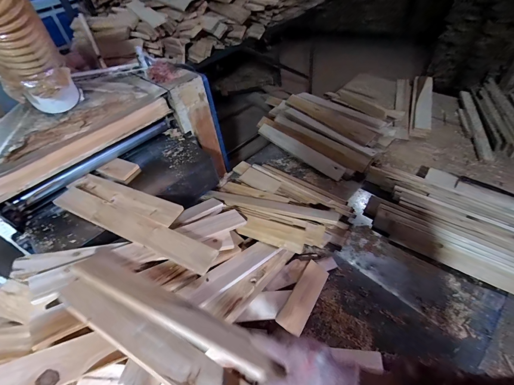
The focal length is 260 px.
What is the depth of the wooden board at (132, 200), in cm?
75.8
